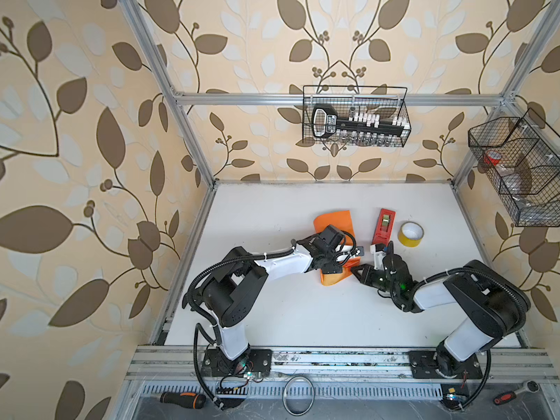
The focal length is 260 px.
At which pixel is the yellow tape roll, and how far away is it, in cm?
(410, 233), 103.1 cm
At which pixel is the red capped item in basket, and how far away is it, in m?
(490, 156), 0.883 m
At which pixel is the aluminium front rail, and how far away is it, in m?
(147, 363), 0.771 m
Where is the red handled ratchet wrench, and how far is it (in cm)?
(532, 386), 70.7 cm
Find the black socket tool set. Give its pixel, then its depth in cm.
(358, 128), 85.7 cm
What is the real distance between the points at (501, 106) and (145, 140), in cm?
122.1
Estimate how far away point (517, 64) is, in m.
0.850
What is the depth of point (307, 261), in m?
0.640
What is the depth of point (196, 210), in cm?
117.7
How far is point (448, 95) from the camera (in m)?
0.931
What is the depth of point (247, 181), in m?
1.249
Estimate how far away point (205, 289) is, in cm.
50.0
